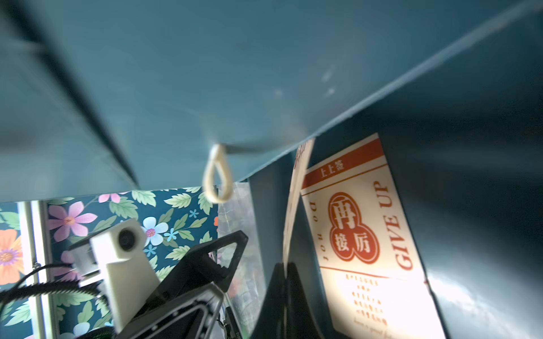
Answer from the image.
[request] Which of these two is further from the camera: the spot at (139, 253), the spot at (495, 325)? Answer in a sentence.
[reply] Comparing the spot at (139, 253) with the spot at (495, 325), the object at greater depth is the spot at (139, 253).
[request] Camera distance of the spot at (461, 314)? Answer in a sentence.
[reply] In camera coordinates, the spot at (461, 314) has a depth of 10.1 cm.
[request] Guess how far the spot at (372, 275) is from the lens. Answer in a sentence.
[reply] The spot at (372, 275) has a depth from the camera of 14.3 cm.
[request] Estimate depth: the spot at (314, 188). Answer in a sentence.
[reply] The spot at (314, 188) lies at roughly 19.3 cm from the camera.
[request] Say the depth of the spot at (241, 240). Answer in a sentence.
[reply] The distance between the lens and the spot at (241, 240) is 22.0 cm.
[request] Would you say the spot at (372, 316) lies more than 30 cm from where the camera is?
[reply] no
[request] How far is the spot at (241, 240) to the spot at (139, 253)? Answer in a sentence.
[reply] Going straight from the spot at (241, 240) to the spot at (139, 253) covers 10.6 cm.
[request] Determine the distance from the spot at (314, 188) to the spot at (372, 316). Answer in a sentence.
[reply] The straight-line distance between the spot at (314, 188) and the spot at (372, 316) is 10.4 cm.
